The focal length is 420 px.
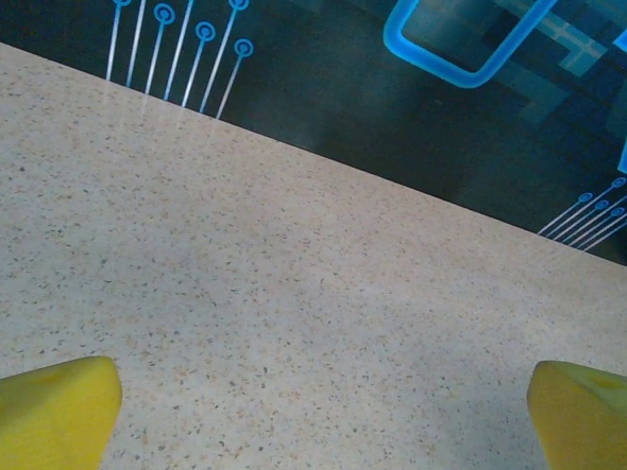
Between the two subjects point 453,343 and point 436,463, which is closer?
point 436,463

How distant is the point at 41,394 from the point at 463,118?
0.476 metres

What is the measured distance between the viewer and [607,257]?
0.691 metres

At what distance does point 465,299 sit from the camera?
454mm

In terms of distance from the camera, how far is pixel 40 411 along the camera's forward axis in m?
0.069

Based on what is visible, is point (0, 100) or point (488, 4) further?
point (488, 4)

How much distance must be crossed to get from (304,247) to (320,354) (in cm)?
10.5

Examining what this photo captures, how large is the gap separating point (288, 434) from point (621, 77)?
0.489m

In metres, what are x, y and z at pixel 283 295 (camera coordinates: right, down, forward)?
(-0.025, 0.050, 0.346)

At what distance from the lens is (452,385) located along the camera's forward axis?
37.1cm

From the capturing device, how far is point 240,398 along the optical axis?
0.279m

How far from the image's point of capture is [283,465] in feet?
0.873

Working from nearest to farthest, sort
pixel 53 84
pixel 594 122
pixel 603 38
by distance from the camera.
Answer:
pixel 53 84, pixel 603 38, pixel 594 122

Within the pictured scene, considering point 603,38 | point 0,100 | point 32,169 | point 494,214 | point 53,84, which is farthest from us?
point 494,214

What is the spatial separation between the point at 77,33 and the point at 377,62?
28.1cm

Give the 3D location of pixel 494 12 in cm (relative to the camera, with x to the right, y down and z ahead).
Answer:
(16.9, -20.7, 37.7)

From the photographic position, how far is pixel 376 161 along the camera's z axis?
1.654 feet

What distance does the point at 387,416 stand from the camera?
32.2 centimetres

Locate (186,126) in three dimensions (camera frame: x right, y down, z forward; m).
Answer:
(-0.128, -0.109, 0.416)

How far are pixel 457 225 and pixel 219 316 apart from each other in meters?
0.354

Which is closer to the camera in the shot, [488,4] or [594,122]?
[488,4]

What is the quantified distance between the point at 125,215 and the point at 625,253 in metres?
0.766

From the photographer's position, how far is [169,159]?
0.379 metres
